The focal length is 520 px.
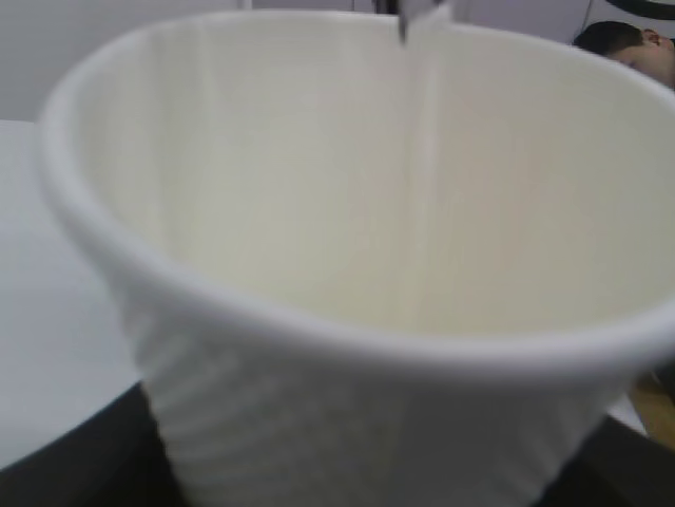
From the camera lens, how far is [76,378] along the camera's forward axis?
27.6cm

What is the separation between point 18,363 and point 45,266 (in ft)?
0.29

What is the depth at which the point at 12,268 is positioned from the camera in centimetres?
34.6

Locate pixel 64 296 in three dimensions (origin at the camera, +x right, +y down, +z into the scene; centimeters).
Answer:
(-17.1, 3.8, 32.8)

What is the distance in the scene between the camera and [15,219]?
1.293 feet

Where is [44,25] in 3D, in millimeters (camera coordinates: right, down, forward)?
(-353, -254, 632)

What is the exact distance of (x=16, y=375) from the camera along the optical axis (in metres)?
0.27

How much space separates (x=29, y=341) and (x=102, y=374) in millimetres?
52

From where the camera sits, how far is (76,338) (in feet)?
0.98

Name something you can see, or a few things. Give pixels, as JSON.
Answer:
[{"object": "fine stream", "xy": [422, 160]}]

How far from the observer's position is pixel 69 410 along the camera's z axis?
25.9cm

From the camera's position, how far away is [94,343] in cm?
29.7

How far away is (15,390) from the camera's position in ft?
0.88
